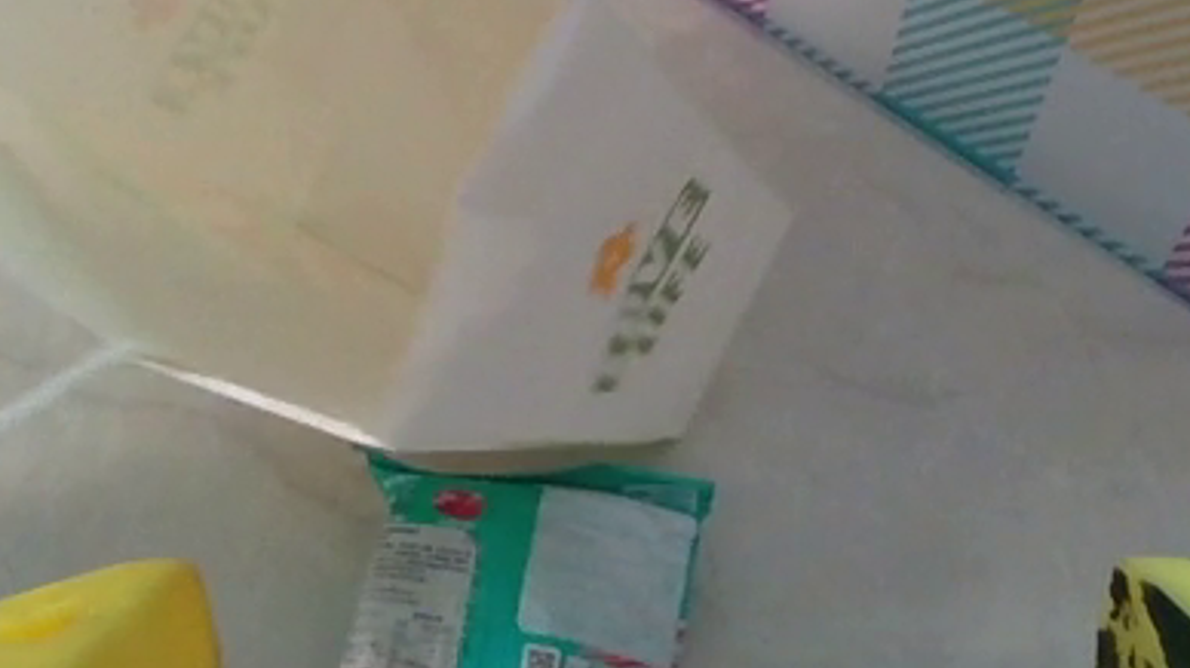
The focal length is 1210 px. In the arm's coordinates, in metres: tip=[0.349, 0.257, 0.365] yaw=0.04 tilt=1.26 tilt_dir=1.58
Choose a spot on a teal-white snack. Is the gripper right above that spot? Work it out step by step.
Teal-white snack: at (501, 657)
Where the gripper would land: below the image
Gap right in the image ≈ -0.026 m
Gap up in the image ≈ 0.131 m
Image right, in the arm's axes = (cos(yaw), sin(yaw)) = (cos(0.04), sin(0.04)) = (0.999, 0.040)
Image up, in the arm's axes = (-sin(yaw), cos(yaw)) = (-0.040, 0.999)
Move = gap right × image right + gap up × image up = -0.026 × (0.999, 0.040) + 0.131 × (-0.040, 0.999) = (-0.031, 0.130) m
Target = tip + move = (0.349, 0.257) + (-0.031, 0.130) = (0.318, 0.387) m
Length of the move = √((-0.031)² + 0.130²) = 0.134 m
Lined up (within 0.02 m)? 0.134 ≥ 0.02, so no
